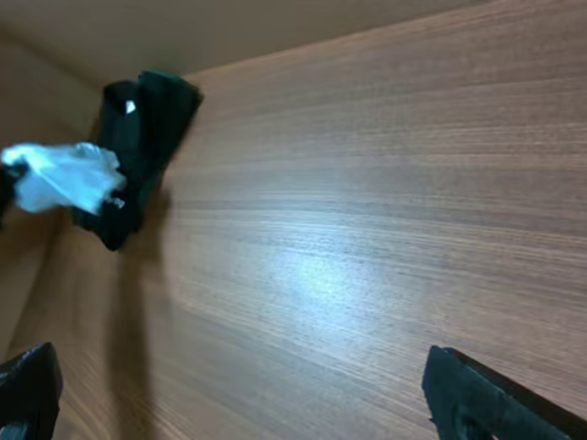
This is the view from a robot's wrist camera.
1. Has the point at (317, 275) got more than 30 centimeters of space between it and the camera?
yes
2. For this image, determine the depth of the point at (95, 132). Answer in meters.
Depth: 0.842 meters.
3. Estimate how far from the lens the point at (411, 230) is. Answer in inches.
I'd say 14.8 inches.
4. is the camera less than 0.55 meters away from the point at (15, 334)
no
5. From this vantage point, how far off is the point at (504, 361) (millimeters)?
Maybe 306 millimeters.
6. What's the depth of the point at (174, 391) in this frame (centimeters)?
About 47.1 centimeters.
